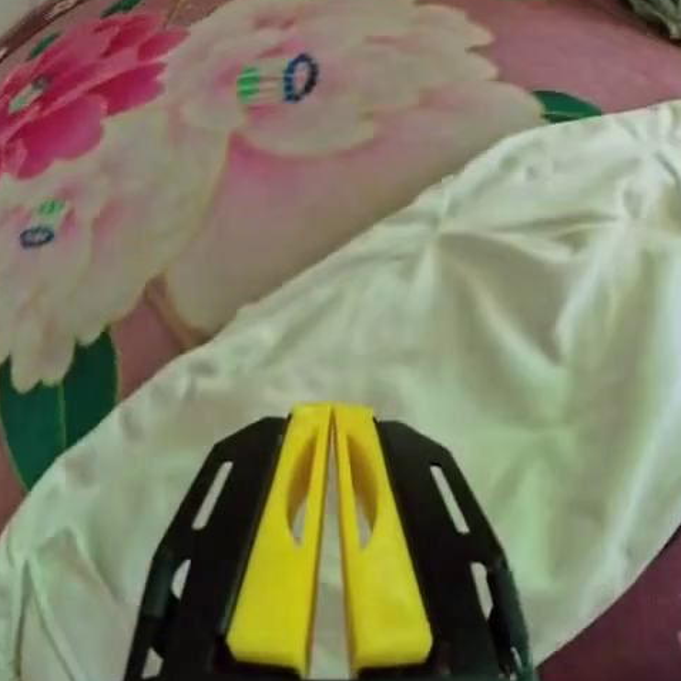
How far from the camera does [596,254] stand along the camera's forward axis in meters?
0.25

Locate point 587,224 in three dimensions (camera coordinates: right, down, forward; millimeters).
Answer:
(180, -92, 263)

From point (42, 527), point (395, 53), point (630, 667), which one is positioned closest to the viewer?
point (630, 667)

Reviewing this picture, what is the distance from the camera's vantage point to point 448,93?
36.0cm

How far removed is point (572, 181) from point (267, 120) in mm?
280

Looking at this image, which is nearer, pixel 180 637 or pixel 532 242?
pixel 180 637

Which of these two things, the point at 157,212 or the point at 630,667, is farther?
the point at 157,212

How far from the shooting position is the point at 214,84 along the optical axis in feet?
1.34

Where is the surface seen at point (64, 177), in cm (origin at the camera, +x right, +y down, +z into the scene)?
(-30.9, -20.0, 38.4)

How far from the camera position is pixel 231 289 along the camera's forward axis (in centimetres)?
29.1

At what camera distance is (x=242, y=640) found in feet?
0.17

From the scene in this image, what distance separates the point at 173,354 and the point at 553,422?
257 mm

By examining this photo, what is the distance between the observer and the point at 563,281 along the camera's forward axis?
0.781ft

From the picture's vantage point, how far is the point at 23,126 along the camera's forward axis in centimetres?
46.8

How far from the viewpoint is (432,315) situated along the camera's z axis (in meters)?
0.25

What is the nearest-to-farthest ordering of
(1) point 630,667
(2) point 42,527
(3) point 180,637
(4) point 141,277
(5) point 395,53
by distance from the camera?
(3) point 180,637 → (1) point 630,667 → (2) point 42,527 → (4) point 141,277 → (5) point 395,53

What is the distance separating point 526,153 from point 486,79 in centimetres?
14.4

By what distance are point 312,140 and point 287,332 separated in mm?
203

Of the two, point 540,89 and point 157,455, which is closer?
point 157,455

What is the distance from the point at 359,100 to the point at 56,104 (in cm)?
47.0

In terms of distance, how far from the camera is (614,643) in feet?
0.55

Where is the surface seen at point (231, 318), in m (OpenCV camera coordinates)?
(-0.077, -0.017, 0.280)

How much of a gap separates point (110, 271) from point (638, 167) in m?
0.47
